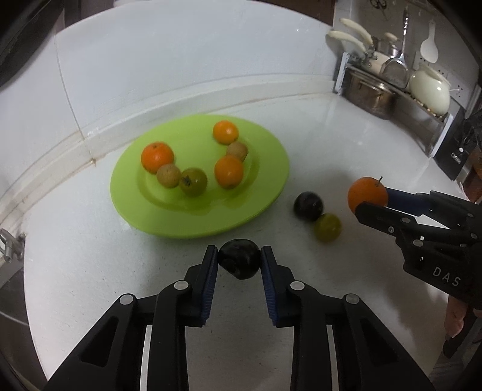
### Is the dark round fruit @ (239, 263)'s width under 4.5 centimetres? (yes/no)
yes

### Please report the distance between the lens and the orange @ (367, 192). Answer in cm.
12.6 centimetres

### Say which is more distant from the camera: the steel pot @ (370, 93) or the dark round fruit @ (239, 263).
the steel pot

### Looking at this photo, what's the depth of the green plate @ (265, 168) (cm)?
20.2 centimetres

